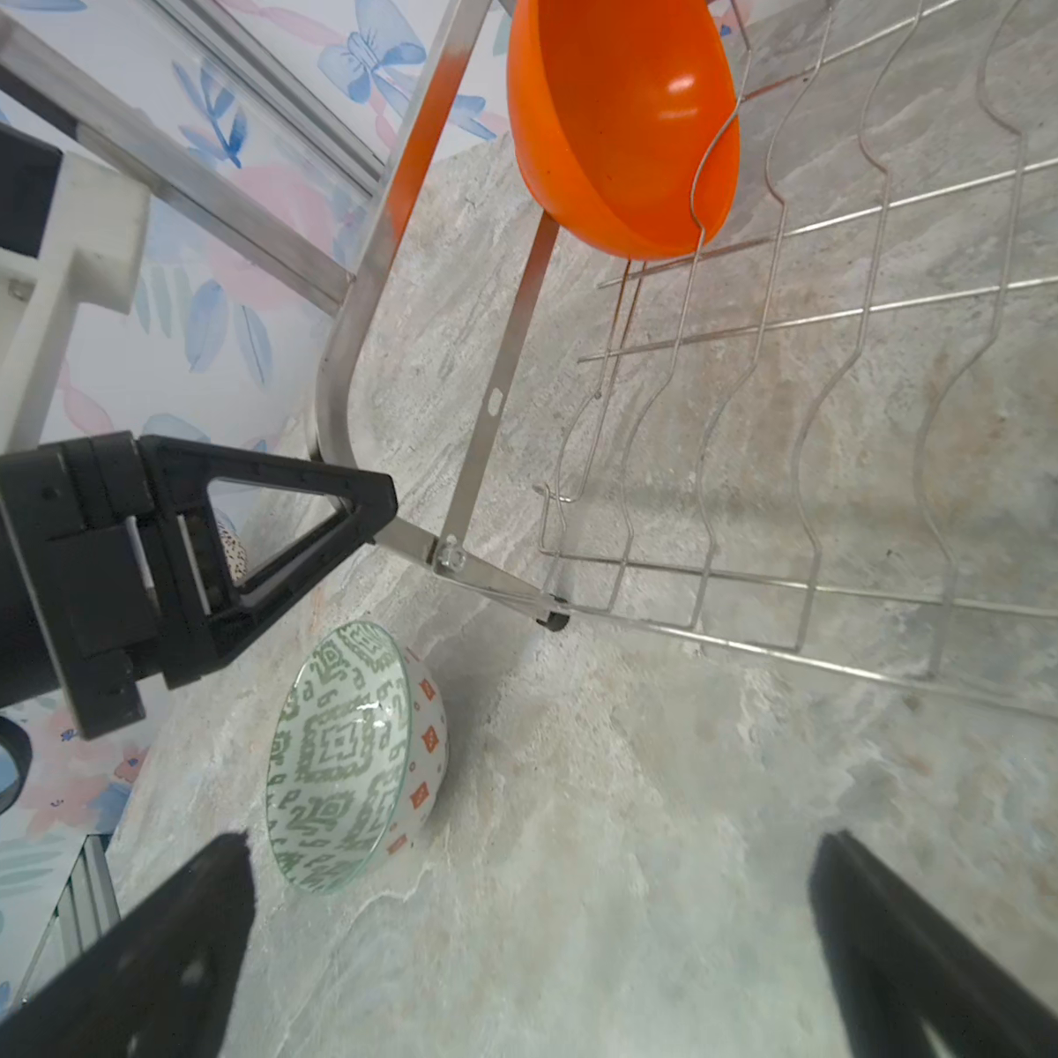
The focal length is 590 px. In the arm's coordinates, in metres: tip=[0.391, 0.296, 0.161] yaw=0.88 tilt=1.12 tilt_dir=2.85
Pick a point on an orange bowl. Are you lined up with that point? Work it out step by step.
Orange bowl: pixel (621, 97)
Where the gripper would land if it went straight down: (809, 872)
Offset right in the picture ≈ 0.015 m, ignoring height (the point only appears left of the landing spot because of the viewpoint)
Offset up in the picture ≈ 0.261 m
Picture right, in the arm's axes = (cos(yaw), sin(yaw)) = (cos(0.88), sin(0.88)) = (0.637, 0.771)
Picture up, in the arm's axes = (-sin(yaw), cos(yaw)) = (-0.771, 0.637)
Move = offset right × picture right + offset up × picture up = 0.015 × (0.637, 0.771) + 0.261 × (-0.771, 0.637) = (-0.192, 0.178) m
Goal = tip + move = (0.391, 0.296) + (-0.192, 0.178) = (0.199, 0.474) m
Distance to move = √((-0.192)² + 0.178²) = 0.262 m
Lined up (within 0.02 m)? 0.262 ≥ 0.02, so no
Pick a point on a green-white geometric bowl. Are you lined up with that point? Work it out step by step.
Green-white geometric bowl: pixel (357, 765)
Where the gripper would land if it went straight down: (809, 872)
Offset right in the picture ≈ -0.234 m
Offset up in the picture ≈ 0.054 m
Picture right, in the arm's axes = (cos(yaw), sin(yaw)) = (cos(0.88), sin(0.88)) = (0.637, 0.771)
Picture up, in the arm's axes = (-sin(yaw), cos(yaw)) = (-0.771, 0.637)
Move = offset right × picture right + offset up × picture up = -0.234 × (0.637, 0.771) + 0.054 × (-0.771, 0.637) = (-0.191, -0.146) m
Goal = tip + move = (0.391, 0.296) + (-0.191, -0.146) = (0.200, 0.150) m
Distance to move = √((-0.191)² + (-0.146)²) = 0.240 m
Lined up (within 0.02 m)? 0.240 ≥ 0.02, so no
